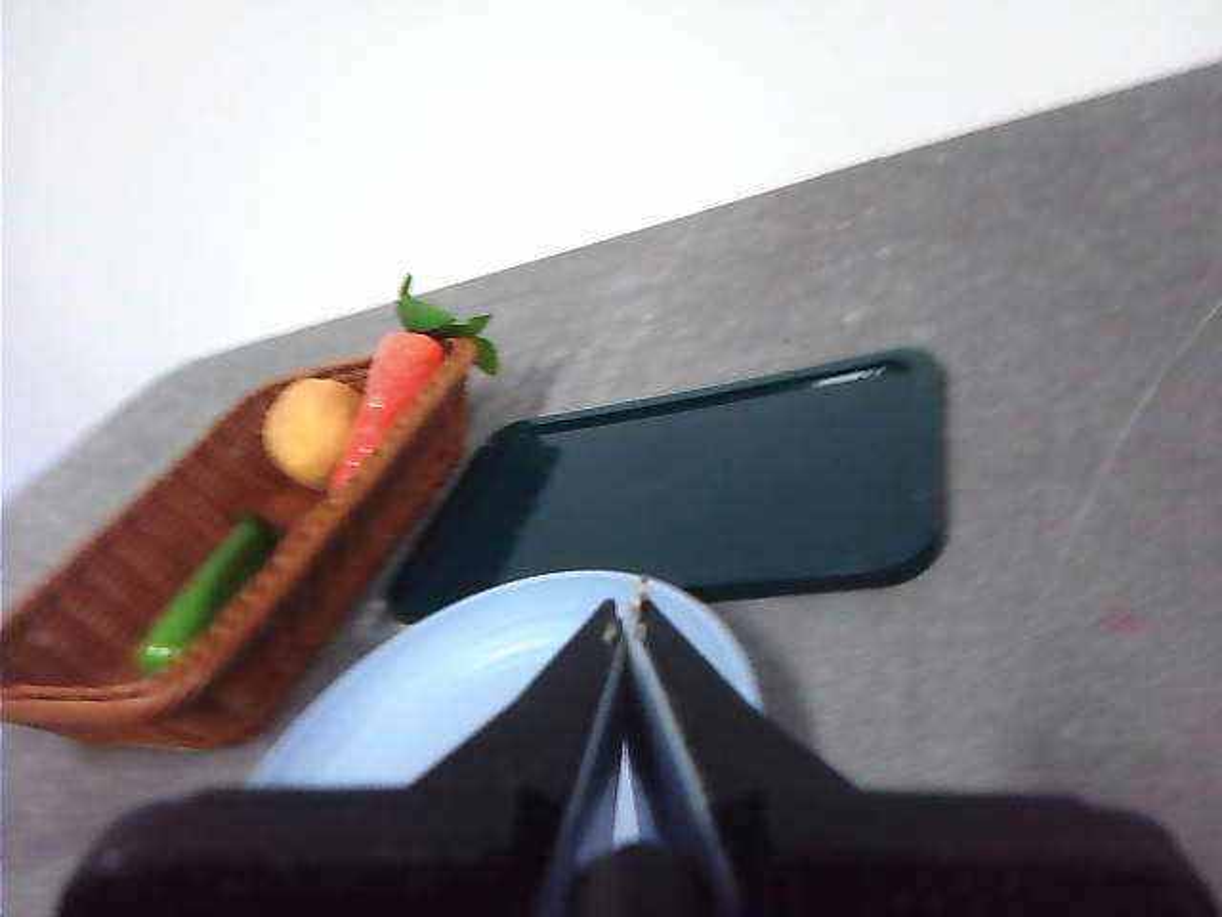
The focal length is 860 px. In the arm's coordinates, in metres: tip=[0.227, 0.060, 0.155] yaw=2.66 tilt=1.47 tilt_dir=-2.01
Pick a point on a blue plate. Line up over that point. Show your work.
Blue plate: pixel (449, 698)
Going straight down, the gripper lands: below the picture
Offset right in the picture ≈ -0.128 m
Offset up in the picture ≈ 0.174 m
Picture right, in the arm's axes = (cos(yaw), sin(yaw)) = (cos(2.66), sin(2.66)) = (-0.886, 0.463)
Picture up, in the arm's axes = (-sin(yaw), cos(yaw)) = (-0.463, -0.886)
Move = offset right × picture right + offset up × picture up = -0.128 × (-0.886, 0.463) + 0.174 × (-0.463, -0.886) = (0.033, -0.213) m
New position = tip + move = (0.227, 0.060) + (0.033, -0.213) = (0.260, -0.153) m
Distance to move = √(0.033² + (-0.213)²) = 0.216 m
Lined up before moving (within 0.02 m)? 0.216 ≥ 0.02, so no
